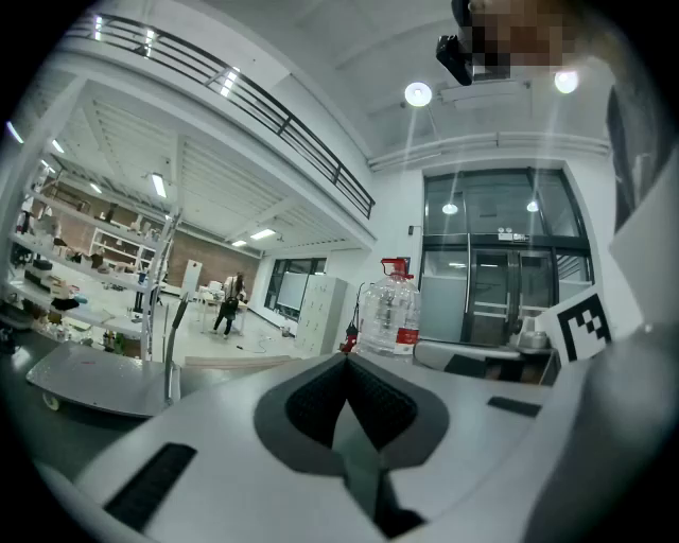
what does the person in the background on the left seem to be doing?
standing or walking around
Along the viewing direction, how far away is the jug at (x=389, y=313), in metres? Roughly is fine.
about 0.6 m
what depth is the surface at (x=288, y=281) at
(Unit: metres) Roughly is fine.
about 5.7 m
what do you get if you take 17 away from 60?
43
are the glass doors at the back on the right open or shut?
they look shut
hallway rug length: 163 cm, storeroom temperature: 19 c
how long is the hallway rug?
the hallway rug is 163 cm long.
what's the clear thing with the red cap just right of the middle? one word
bottle
